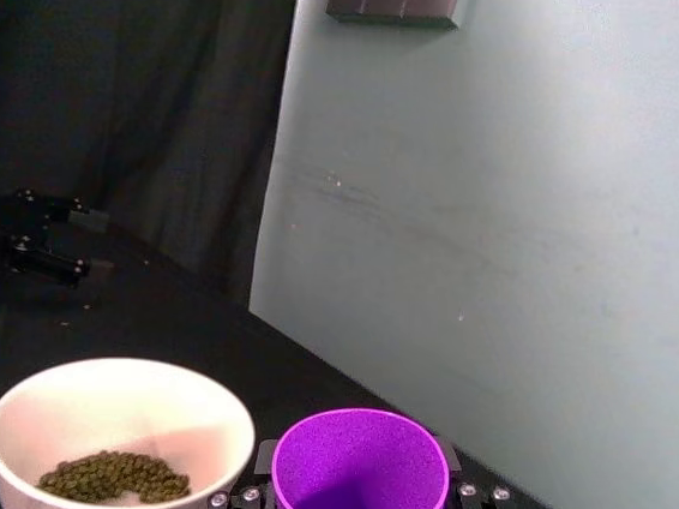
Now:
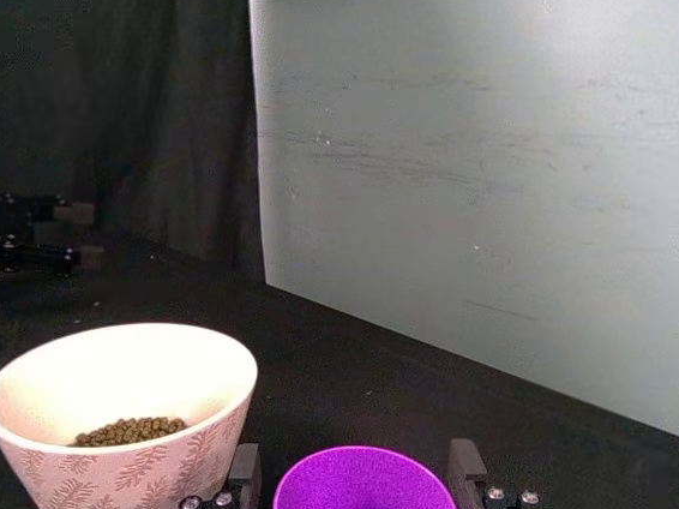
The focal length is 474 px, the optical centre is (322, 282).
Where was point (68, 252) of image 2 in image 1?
[79, 264]
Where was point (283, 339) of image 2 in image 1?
[266, 382]
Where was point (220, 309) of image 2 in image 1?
[207, 335]
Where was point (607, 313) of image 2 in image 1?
[571, 408]
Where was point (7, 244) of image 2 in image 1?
[21, 246]
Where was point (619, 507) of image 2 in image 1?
out of view
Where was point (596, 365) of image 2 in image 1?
[552, 454]
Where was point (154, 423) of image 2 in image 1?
[136, 460]
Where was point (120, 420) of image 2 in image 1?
[103, 452]
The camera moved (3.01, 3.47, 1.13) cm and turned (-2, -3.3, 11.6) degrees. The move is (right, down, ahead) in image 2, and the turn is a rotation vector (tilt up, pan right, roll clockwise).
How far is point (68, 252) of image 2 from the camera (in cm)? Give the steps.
Same point in image 1: (79, 264)
Lens distortion: small
Without the rotation = (79, 264) rotated by (2, 3.3, -11.6) degrees = (112, 293)
Shift in x = 112 − 68 = 44 px
Pixels from centre = 112 − 322 = -210 px
Depth = (focal length × move right − pixels from centre × move ahead) / shift = (474 × 3.01 − (-210) × 1.13) / 44 = (1426.74 − (-237.3)) / 44 = 1664.04 / 44 = 37.8 cm
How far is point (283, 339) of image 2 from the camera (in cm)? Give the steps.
Same point in image 1: (266, 382)
Lens distortion: small
Without the rotation = (266, 382) rotated by (2, 3.3, -11.6) degrees = (313, 371)
Shift in y = 371 − 339 = 32 px
Pixels from centre = 371 − 282 = 89 px
Depth = (focal length × move down − pixels from centre × move ahead) / shift = (474 × 3.47 − 89 × 1.13) / 32 = (1644.78 − 100.57) / 32 = 1544.21 / 32 = 48.3 cm
